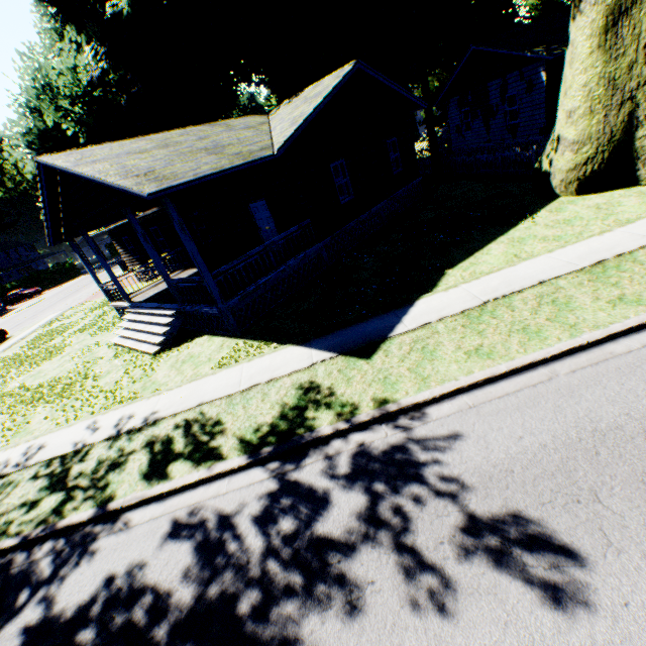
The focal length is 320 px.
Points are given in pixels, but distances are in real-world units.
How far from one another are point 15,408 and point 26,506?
6.62 meters

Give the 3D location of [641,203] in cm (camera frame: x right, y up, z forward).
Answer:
(886, 333, 898)

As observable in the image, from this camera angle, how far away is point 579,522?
3.25 metres

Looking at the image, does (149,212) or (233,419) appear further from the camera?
(149,212)

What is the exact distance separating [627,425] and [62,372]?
1648cm

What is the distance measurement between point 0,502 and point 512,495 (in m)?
9.26

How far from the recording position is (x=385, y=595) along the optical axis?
325cm

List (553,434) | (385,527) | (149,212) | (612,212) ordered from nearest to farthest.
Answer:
(385,527) → (553,434) → (612,212) → (149,212)

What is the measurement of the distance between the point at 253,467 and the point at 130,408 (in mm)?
4710

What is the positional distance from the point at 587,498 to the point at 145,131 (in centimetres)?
3023

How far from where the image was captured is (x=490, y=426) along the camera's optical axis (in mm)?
4520

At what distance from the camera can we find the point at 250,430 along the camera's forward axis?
5.92m

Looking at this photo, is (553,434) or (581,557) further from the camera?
(553,434)

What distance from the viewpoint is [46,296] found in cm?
4112

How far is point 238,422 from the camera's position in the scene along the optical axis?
6238 mm

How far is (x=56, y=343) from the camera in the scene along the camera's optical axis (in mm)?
17219

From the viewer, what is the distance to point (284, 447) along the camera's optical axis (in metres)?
5.29

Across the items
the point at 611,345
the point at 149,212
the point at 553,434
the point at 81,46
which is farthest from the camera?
the point at 81,46

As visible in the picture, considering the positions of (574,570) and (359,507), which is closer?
(574,570)

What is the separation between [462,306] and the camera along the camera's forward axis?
23.7ft

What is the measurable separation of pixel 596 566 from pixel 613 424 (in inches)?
71.2

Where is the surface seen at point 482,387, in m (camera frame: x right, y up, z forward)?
(2.57, -1.03, 5.18)

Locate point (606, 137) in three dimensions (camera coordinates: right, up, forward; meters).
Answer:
(8.68, 5.68, 9.91)
